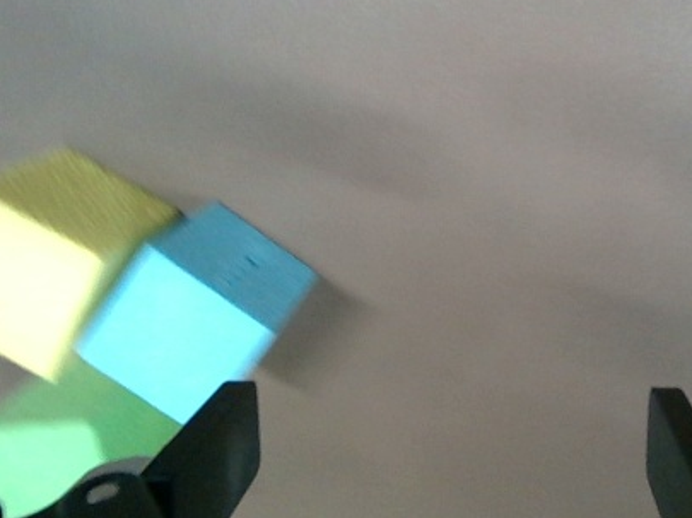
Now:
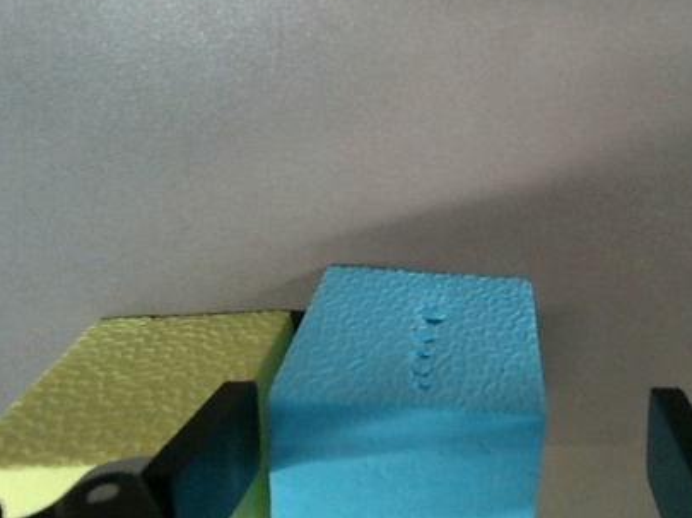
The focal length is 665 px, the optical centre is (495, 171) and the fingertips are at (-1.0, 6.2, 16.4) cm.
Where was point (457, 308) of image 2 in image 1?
[267, 263]
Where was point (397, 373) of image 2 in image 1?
[218, 274]
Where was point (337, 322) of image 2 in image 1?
[203, 232]
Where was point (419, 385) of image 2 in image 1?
[223, 285]
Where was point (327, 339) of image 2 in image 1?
[193, 237]
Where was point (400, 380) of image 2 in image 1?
[217, 278]
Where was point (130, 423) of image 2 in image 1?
[68, 220]
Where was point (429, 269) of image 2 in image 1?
[267, 234]
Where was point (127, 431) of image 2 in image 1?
[64, 221]
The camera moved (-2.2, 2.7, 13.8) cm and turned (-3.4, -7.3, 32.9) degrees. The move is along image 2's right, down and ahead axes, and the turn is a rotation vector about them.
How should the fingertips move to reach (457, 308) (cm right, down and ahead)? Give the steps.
In image 1: (267, 263)
Lens distortion: small
Without the rotation = (267, 263) rotated by (3.4, 7.3, -32.9) degrees = (427, 305)
Parallax in x = 427 - 457 = -30 px
Pixels from centre = 427 - 495 = -68 px
Depth = (focal length * move right - pixels from centre * move ahead) / parallax = (665 * (-2.2) - (-68) * 13.8) / (-30) = (-1463 - (-938.4)) / (-30) = -524.6 / (-30) = 17.5 cm
Right of the camera = (x - centre x) * depth / focal length = (457 - 495) * 17.5 / 665 = -1.0 cm
Down from the camera = (y - centre y) * depth / focal length = (308 - 171) * 17.5 / 665 = 3.6 cm
Offset = (right, down, depth) - fingertips = (-1.0, 3.6, 17.5) - (-1.0, 6.2, 16.4) = (0.0, -2.6, 1.1) cm
Between the fingers? no
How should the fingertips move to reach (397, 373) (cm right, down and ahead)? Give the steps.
In image 1: (218, 274)
Lens distortion: small, but the point shifts too little to triangulate reliably
Depth: about 14.9 cm
Right of the camera = (x - centre x) * depth / focal length = (397 - 495) * 14.9 / 665 = -2.2 cm
Down from the camera = (y - centre y) * depth / focal length = (373 - 171) * 14.9 / 665 = 4.5 cm
Offset = (right, down, depth) - fingertips = (-2.2, 4.5, 14.9) - (-1.0, 6.2, 16.4) = (-1.2, -1.7, -1.5) cm
Between the fingers? no
